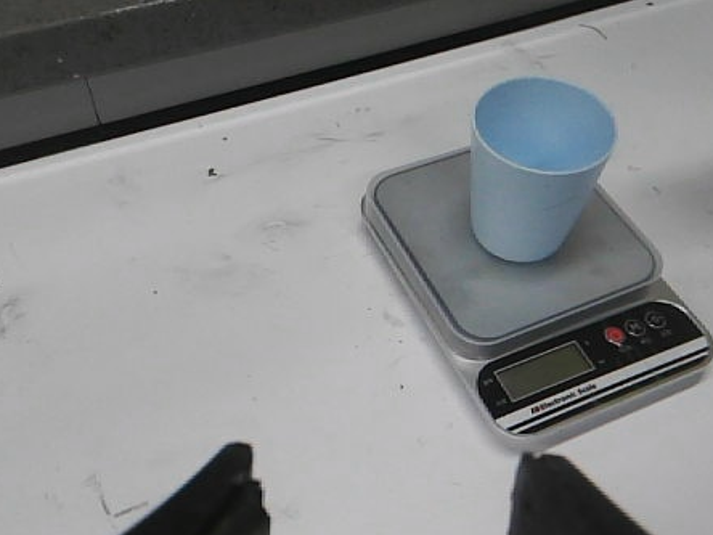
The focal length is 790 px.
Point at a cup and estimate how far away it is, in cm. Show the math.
Location: (541, 129)
Edge pixels: (543, 77), (543, 257)
Span in pixels = 257 - 77 = 180 px
Real span ≈ 9.9 cm
Distance = focal length * real span / span in pixels = 790 * 9.9 / 180 = 43.5 cm
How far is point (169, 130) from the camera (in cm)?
57.1
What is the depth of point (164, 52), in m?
0.53
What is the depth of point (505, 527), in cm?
40.1
